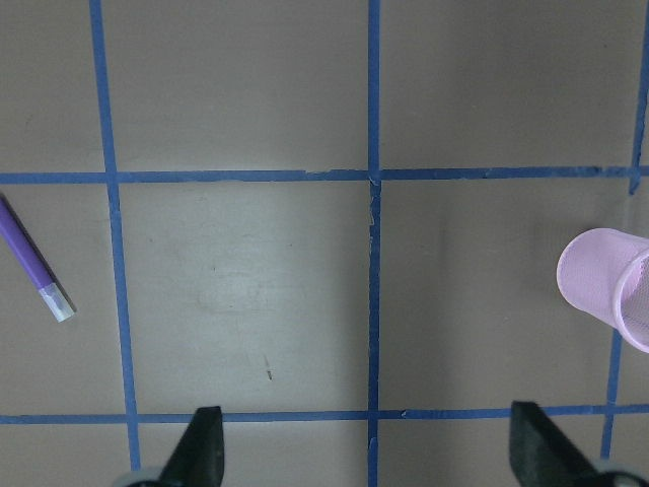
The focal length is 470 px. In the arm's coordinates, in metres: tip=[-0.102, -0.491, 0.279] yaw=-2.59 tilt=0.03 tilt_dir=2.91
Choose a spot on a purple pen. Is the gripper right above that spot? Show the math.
Purple pen: at (33, 260)
Going straight down, the gripper lands at: (336, 265)
Error right in the picture ≈ -0.279 m
Error up in the picture ≈ 0.014 m
Picture right, in the arm's axes = (cos(yaw), sin(yaw)) = (cos(-2.59), sin(-2.59)) = (-0.852, -0.524)
Picture up, in the arm's axes = (-sin(yaw), cos(yaw)) = (0.524, -0.852)
Move = error right · picture right + error up · picture up = -0.279 · (-0.852, -0.524) + 0.014 · (0.524, -0.852) = (0.245, 0.134) m
Goal = tip + move = (-0.102, -0.491) + (0.245, 0.134) = (0.143, -0.357) m
Length of the move = √(0.245² + 0.134²) = 0.279 m
Lined up (within 0.02 m)? 0.279 ≥ 0.02, so no
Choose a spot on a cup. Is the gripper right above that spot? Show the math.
Cup: at (605, 287)
Going straight down, the gripper lands at: (336, 265)
Error right in the picture ≈ 0.209 m
Error up in the picture ≈ -0.010 m
Picture right, in the arm's axes = (cos(yaw), sin(yaw)) = (cos(-2.59), sin(-2.59)) = (-0.852, -0.524)
Picture up, in the arm's axes = (-sin(yaw), cos(yaw)) = (0.524, -0.852)
Move = error right · picture right + error up · picture up = 0.209 · (-0.852, -0.524) + (-0.010) · (0.524, -0.852) = (-0.183, -0.101) m
Goal = tip + move = (-0.102, -0.491) + (-0.183, -0.101) = (-0.285, -0.592) m
Length of the move = √((-0.183)² + (-0.101)²) = 0.209 m
Lined up (within 0.02 m)? 0.209 ≥ 0.02, so no
